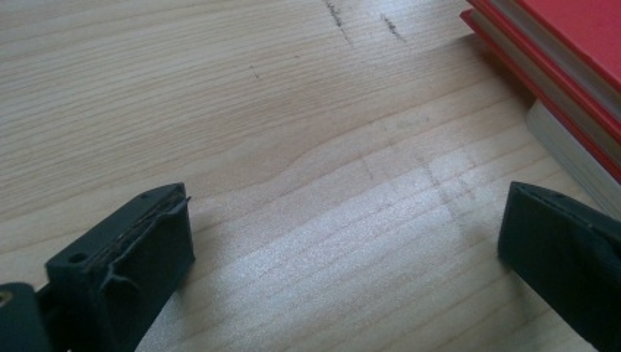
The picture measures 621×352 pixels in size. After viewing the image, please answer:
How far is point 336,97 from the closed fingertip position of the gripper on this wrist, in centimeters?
3.9

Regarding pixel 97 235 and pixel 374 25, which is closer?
pixel 97 235

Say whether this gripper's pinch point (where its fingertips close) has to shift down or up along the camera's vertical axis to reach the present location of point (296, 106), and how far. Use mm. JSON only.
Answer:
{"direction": "up", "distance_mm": 34}

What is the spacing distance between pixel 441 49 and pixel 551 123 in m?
0.052

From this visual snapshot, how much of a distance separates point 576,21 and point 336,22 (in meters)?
0.086

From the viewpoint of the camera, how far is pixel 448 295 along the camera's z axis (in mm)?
91

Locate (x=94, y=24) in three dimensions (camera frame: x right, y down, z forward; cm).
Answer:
(-9.8, -6.9, 14.2)

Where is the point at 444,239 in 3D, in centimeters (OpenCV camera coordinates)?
(4.1, 2.0, 9.8)

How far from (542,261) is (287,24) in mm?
128

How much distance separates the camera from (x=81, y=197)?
0.347 ft

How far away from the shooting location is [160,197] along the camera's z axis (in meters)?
0.076

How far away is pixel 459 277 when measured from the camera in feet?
0.305

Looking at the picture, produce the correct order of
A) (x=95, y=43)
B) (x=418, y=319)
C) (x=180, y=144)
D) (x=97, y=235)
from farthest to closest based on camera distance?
(x=95, y=43), (x=180, y=144), (x=418, y=319), (x=97, y=235)

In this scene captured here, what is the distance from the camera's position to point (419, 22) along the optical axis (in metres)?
0.141

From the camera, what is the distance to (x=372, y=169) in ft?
0.357

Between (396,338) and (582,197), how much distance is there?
7.7cm

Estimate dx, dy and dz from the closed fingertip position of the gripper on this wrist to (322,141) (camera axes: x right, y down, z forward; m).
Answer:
(-0.005, -0.020, 0.000)

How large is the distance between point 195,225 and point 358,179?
55 mm

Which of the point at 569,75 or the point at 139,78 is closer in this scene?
the point at 569,75

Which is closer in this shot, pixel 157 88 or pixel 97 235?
pixel 97 235

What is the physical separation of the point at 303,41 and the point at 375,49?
0.101 feet

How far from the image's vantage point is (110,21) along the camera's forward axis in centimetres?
14.3

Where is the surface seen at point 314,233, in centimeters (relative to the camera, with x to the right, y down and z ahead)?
(0.1, 1.8, 9.9)

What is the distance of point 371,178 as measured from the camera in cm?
10.7

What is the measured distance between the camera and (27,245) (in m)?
0.099

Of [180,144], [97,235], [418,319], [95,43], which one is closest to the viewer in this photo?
[97,235]

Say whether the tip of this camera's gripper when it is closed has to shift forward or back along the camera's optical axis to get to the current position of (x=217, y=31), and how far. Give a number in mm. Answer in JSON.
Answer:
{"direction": "forward", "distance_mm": 26}
